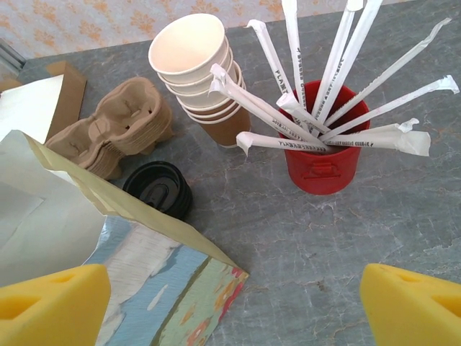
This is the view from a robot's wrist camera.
If the wrist camera were rolled a half turn about its viewing axis before the shot, which side of the red cup would the black lid appear on, left or right?
=> Right.
If a laser pointer's dot moved from the black lid to the red cup on a screen displaying this picture, would it travel right or left?
=> Right.
